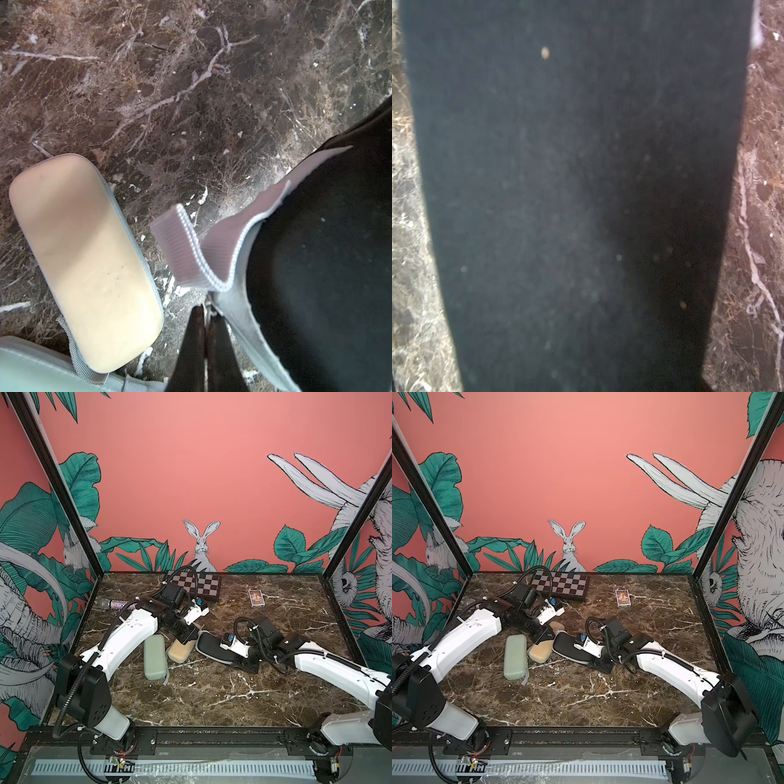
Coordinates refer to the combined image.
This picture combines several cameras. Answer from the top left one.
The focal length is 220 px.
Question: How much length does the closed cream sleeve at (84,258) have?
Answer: 6.8 inches

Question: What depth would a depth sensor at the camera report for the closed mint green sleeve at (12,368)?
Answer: 6.8 inches

